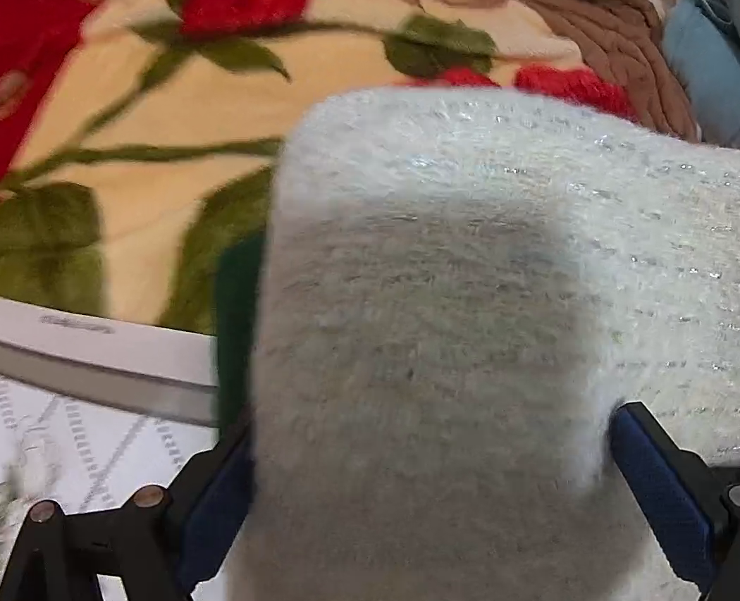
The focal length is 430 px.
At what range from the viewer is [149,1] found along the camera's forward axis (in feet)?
1.128

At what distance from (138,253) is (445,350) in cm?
22.3

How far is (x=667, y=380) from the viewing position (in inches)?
4.16

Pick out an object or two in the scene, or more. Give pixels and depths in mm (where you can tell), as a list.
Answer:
- white grid-pattern sheet (51, 439)
- brown knit (617, 30): 398 mm
- folded white fuzzy sweater (476, 333): 102 mm

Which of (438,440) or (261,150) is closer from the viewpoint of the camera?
(438,440)

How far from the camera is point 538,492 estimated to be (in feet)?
0.321

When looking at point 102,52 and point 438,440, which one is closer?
point 438,440

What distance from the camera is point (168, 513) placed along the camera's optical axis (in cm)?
7.0

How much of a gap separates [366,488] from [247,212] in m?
0.209

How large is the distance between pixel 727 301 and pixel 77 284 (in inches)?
13.05

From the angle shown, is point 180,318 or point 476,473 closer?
point 476,473

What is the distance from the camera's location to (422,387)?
0.100m

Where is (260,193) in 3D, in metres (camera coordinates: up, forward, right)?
(0.068, 0.271, -0.073)

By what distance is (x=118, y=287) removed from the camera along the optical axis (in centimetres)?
23.5

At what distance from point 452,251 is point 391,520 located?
68mm

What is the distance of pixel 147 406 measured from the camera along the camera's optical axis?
0.699ft

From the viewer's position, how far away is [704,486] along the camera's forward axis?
62 millimetres

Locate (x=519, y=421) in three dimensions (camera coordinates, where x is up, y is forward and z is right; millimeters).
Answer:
(-30, 99, 36)
